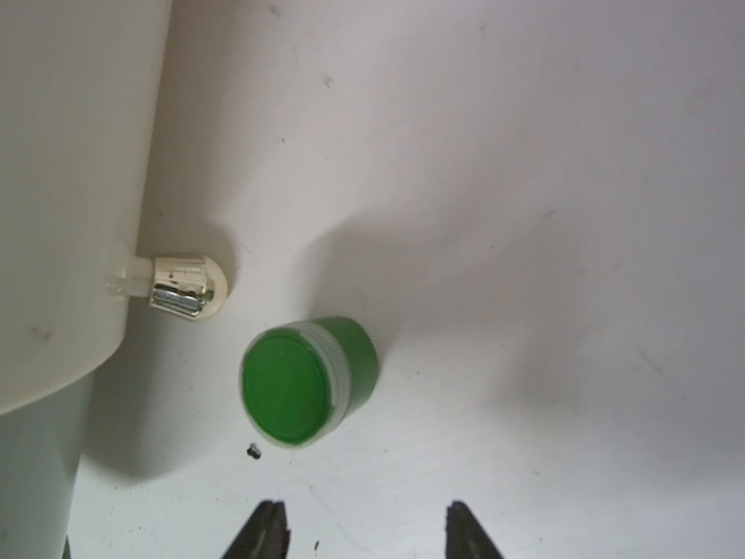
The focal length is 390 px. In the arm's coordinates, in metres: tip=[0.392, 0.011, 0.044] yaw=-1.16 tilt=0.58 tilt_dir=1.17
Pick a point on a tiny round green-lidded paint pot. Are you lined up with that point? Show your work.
Tiny round green-lidded paint pot: at (310, 363)
Going straight down, the gripper lands at: (403, 458)
Gap right in the picture: about -0.017 m
Gap up in the picture: about 0.035 m
Picture right, in the arm's axes = (cos(yaw), sin(yaw)) = (cos(-1.16), sin(-1.16)) = (0.399, -0.917)
Picture up, in the arm's axes = (-sin(yaw), cos(yaw)) = (0.917, 0.399)
Move = gap right * picture right + gap up * picture up = -0.017 * (0.399, -0.917) + 0.035 * (0.917, 0.399) = (0.025, 0.030) m
New position = tip + move = (0.392, 0.011) + (0.025, 0.030) = (0.417, 0.041) m
Distance to move = sqrt(0.025^2 + 0.030^2) = 0.039 m
Lined up (within 0.02 m)? 0.039 >= 0.02, so no
